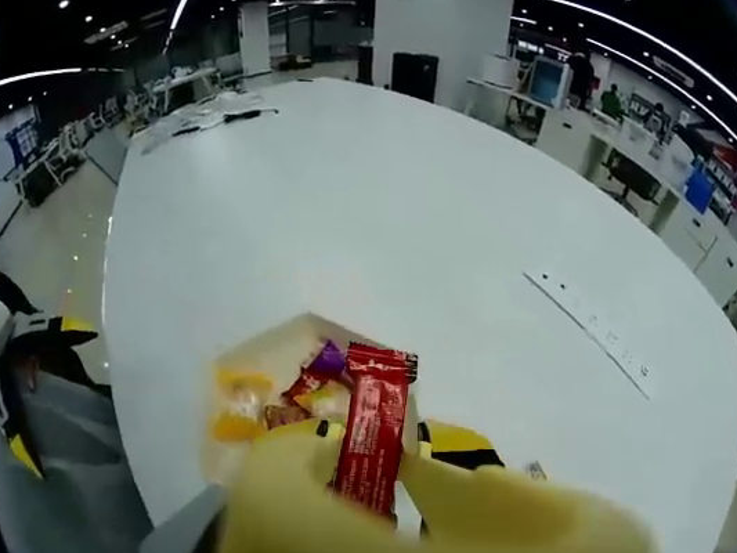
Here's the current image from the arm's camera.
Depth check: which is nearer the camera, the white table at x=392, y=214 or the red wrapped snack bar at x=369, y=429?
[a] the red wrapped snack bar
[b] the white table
[a]
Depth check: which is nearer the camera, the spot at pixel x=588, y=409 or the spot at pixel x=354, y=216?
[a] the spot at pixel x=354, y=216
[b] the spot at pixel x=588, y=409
[b]
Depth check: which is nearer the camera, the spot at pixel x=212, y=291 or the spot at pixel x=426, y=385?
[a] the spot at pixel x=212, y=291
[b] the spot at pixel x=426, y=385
[b]
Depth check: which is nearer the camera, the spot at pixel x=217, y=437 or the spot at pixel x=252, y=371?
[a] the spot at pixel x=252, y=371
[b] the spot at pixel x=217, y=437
[b]
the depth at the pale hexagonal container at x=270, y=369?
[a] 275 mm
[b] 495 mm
[a]
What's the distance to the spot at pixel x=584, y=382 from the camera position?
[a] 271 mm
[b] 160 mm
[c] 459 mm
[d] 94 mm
[a]
